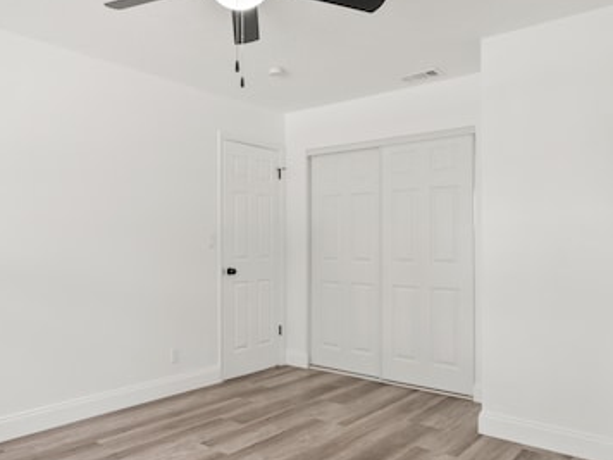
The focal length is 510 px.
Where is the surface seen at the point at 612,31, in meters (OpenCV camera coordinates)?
(1.72, -1.12, 3.27)

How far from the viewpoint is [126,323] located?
3776 millimetres

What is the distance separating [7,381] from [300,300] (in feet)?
9.53

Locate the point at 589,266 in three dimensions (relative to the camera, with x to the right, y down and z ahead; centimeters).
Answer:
(164, 22, 325)

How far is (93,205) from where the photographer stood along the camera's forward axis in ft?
11.8

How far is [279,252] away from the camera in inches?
208

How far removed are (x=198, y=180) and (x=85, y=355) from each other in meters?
1.77

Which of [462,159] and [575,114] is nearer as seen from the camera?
[575,114]

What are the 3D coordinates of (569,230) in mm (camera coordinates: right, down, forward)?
(1551, 10, 3325)

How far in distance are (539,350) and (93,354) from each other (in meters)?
3.00

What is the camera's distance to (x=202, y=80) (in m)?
4.24

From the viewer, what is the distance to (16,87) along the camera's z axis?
3.17 meters

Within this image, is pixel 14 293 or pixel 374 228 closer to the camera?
pixel 14 293

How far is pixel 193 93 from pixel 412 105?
1893 millimetres

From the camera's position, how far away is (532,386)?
133 inches

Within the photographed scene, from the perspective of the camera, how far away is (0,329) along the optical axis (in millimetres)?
3008

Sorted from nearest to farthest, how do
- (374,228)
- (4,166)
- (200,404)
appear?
(4,166), (200,404), (374,228)

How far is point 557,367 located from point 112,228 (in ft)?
10.2

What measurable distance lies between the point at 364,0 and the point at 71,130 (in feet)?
7.45

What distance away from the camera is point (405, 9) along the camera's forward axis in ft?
10.2

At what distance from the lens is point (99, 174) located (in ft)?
12.0

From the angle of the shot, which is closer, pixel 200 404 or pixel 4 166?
pixel 4 166

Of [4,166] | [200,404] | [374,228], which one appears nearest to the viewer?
[4,166]
